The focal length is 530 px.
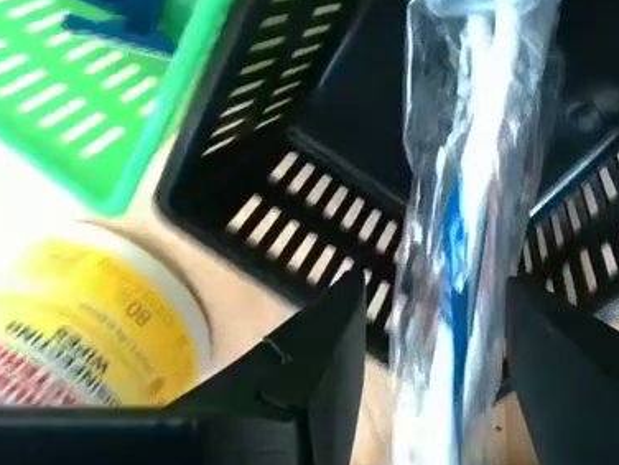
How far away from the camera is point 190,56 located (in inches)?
4.77

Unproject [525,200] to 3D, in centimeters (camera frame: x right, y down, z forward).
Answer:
(4.7, -0.7, 11.0)

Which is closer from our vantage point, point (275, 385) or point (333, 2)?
point (275, 385)

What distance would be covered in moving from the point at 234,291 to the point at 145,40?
112 millimetres

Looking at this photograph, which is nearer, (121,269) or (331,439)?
(331,439)

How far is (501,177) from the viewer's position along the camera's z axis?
0.11m

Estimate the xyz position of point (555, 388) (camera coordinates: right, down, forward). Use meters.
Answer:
(0.037, 0.023, 0.076)

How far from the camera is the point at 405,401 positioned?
0.409ft

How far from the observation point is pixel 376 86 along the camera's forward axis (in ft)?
0.52

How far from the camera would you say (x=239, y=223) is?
0.16m

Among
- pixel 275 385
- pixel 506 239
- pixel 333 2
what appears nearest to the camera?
pixel 275 385

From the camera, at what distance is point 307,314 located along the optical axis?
8.7cm

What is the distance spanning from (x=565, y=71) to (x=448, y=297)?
73 millimetres

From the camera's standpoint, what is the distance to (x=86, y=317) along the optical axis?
0.745 feet

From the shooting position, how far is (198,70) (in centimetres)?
13.2

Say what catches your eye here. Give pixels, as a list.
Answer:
- clear-wrapped toothbrush (468, 178)

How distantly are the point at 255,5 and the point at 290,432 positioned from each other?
0.292ft

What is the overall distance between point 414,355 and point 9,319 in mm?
167
